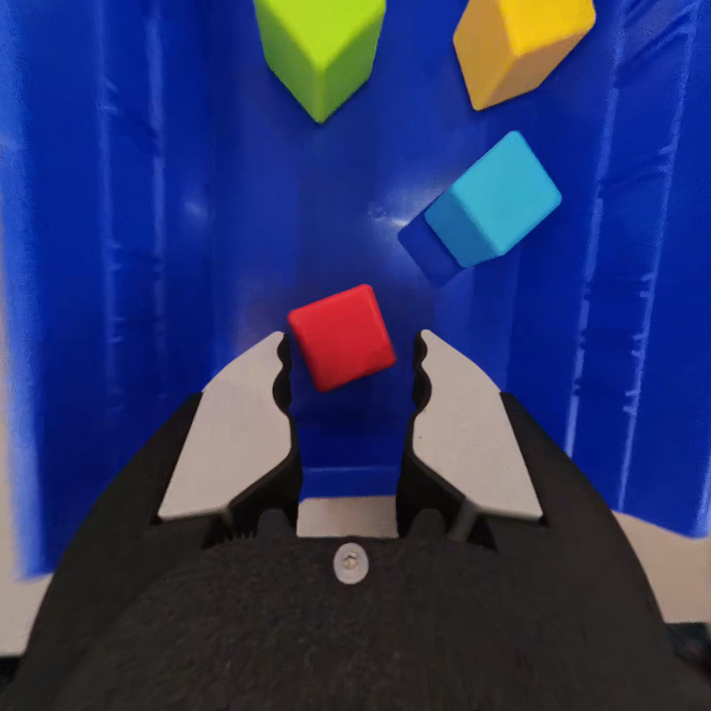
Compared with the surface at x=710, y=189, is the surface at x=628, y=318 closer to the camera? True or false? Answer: False
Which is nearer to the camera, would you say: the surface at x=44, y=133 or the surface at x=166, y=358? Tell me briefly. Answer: Closer: the surface at x=44, y=133
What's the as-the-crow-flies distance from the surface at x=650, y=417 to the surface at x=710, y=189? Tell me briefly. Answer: It's about 0.083 m.
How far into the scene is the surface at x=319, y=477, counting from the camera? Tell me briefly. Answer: About 0.141 m from the camera.
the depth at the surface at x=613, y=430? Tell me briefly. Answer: 0.131 m or so.
